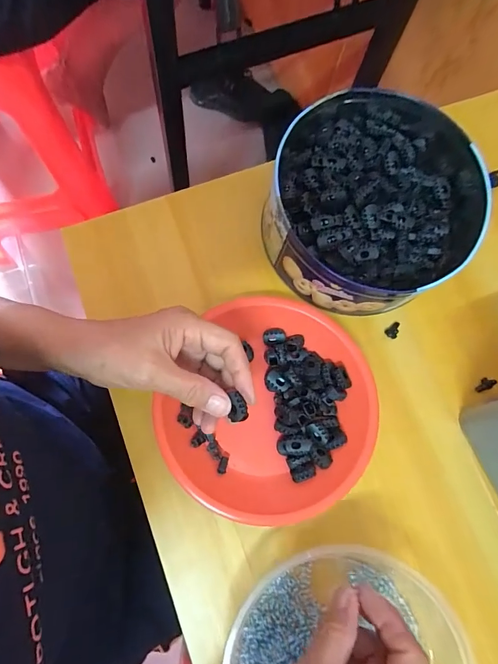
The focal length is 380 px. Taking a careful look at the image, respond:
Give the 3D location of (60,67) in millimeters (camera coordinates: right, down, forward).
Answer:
(-375, -522, 742)

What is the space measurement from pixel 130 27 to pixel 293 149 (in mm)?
509

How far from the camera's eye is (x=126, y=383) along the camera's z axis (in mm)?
257

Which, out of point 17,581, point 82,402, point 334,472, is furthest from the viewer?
point 82,402

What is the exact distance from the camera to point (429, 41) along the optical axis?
599mm

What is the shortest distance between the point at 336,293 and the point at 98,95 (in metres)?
0.792

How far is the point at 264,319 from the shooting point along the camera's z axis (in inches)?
14.25

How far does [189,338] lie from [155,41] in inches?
28.23

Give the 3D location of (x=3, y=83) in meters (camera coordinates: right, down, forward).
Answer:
(-0.366, -0.368, 0.550)

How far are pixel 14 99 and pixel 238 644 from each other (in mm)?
763

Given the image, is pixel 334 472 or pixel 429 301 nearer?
pixel 334 472

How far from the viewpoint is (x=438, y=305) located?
0.391 meters

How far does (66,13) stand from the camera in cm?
56.1

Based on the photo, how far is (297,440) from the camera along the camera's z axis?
337 mm

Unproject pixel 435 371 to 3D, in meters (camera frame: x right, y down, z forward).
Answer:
(0.180, 0.039, 0.381)

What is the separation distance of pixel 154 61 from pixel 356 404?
2.639ft

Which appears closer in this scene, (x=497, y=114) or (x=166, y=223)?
(x=166, y=223)

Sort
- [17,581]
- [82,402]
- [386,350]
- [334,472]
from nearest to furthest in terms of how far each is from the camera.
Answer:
[17,581] < [334,472] < [386,350] < [82,402]

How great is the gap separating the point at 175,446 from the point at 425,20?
26.74 inches

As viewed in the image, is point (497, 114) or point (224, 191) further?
point (497, 114)

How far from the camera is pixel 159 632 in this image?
14.94 inches

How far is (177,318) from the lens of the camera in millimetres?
266

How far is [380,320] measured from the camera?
0.387 m
